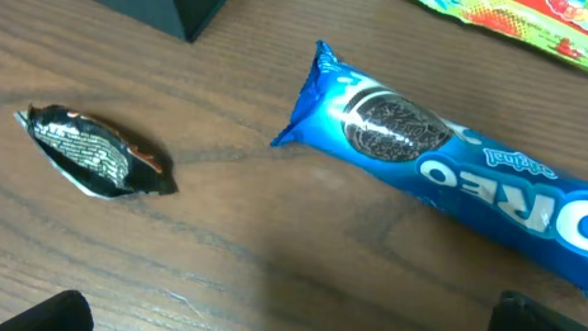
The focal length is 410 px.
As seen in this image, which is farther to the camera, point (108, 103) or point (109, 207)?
point (108, 103)

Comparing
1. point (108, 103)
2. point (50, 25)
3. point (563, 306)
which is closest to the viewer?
point (563, 306)

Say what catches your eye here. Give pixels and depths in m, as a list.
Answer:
- small dark candy (95, 152): 0.190 m
- Oreo (495, 188): 0.169 m

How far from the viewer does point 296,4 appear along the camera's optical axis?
261mm

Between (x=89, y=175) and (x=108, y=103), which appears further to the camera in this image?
(x=108, y=103)

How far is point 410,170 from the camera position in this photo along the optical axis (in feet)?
0.593

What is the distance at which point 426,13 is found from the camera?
26.0 cm

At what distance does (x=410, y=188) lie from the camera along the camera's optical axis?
190 millimetres

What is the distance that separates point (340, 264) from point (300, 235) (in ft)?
0.079

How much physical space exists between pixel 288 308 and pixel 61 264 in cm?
11.2

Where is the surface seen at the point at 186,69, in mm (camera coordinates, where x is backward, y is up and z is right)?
(-240, 56, -63)

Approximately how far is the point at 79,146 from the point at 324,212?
4.79 inches

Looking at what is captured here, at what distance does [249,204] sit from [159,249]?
49mm

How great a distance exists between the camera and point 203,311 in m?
0.189

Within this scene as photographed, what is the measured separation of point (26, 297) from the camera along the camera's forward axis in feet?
0.623

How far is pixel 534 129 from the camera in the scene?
0.229 metres

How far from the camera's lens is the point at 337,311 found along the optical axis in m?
0.190

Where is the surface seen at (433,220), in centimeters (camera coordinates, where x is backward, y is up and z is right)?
(-20.8, -2.8, 7.0)
